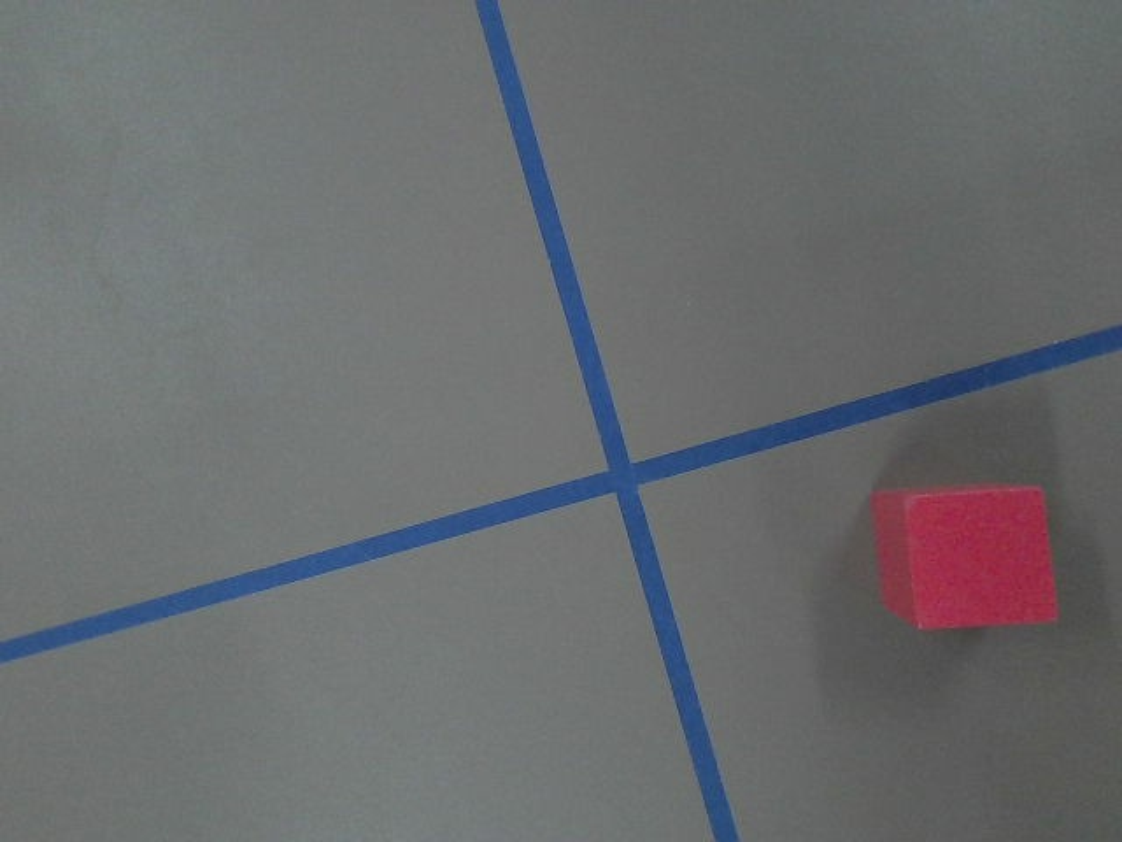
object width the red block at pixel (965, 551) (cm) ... 6
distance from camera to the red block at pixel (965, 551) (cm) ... 30
